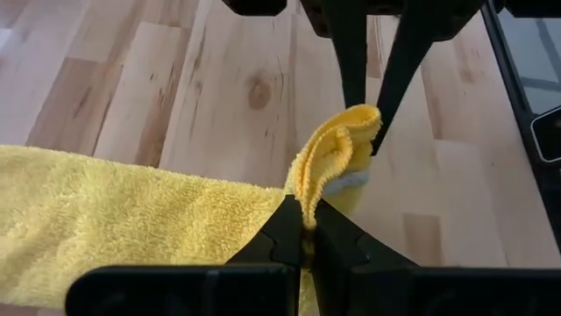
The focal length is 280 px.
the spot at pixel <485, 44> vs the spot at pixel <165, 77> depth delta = 8.6 cm
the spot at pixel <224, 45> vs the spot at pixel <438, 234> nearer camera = the spot at pixel <438, 234>
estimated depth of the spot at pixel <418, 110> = 25.9 cm
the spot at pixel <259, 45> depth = 25.7 cm
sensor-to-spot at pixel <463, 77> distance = 28.6 cm
